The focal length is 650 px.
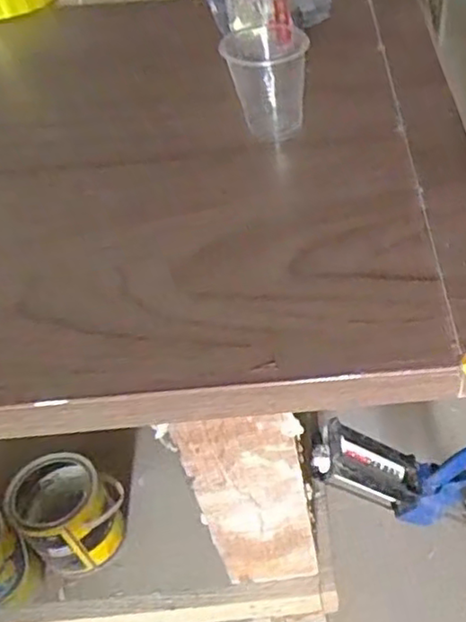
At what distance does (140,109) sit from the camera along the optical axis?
0.578 meters

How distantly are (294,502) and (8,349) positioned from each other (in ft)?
1.290

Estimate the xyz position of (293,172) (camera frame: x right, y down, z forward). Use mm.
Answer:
(47, -100, 482)

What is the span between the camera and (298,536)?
748 mm

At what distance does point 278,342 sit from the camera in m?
0.371

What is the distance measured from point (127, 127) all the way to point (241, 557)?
50.5 centimetres

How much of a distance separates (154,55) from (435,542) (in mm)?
866

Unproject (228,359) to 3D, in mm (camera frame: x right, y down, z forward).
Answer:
(0, 28, 369)

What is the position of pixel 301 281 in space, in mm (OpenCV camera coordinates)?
(44, -18, 403)

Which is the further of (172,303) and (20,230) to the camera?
(20,230)

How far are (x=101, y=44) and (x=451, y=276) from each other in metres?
0.444

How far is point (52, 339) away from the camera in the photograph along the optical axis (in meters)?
0.403

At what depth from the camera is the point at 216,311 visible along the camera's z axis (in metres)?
0.399

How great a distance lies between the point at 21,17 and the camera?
28.63 inches

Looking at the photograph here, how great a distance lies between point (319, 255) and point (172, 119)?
21.0cm

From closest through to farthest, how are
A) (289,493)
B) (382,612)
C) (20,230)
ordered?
1. (20,230)
2. (289,493)
3. (382,612)

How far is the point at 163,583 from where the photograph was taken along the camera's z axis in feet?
3.758

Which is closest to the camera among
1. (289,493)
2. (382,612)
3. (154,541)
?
(289,493)

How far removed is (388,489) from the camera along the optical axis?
925mm

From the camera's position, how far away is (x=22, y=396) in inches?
14.80

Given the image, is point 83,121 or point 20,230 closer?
point 20,230

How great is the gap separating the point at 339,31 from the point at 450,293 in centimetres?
36.0

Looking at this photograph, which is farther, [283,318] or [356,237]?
[356,237]
